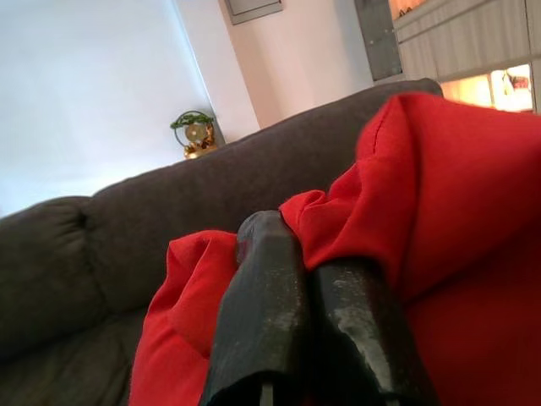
1. depth of the surface at (x=505, y=201)
Approximately 6.5 centimeters
2. ok so the surface at (x=185, y=198) and the surface at (x=430, y=288), which one is further away from the camera in this shot
The surface at (x=185, y=198)
3. Estimate the distance between the camera and the surface at (x=401, y=130).
Approximately 7.6 centimeters
4. Quick one: depth of the surface at (x=405, y=300)?
Approximately 6.9 centimeters
